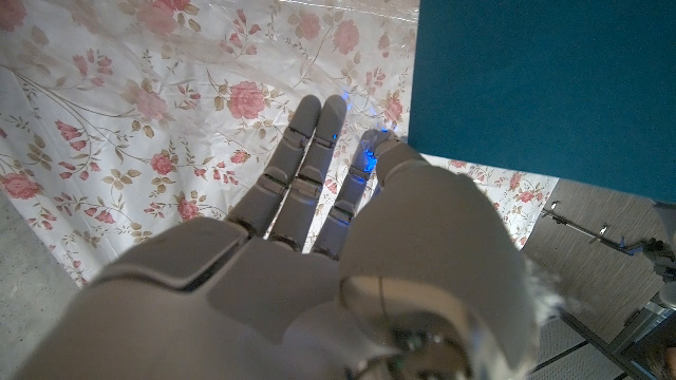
Find the real distance, not the image one, between the point at x=198, y=150 and the point at x=211, y=178.
74 mm
How far back from the lens is the point at x=118, y=144?
530 mm
Guess how far the point at x=618, y=63 is from the lens.
70 mm
Which one is deeper in the image, the point at x=165, y=149 or the point at x=616, y=122?
the point at x=165, y=149
How far away does the point at x=588, y=200 sit from the point where this was shot?
1474 mm
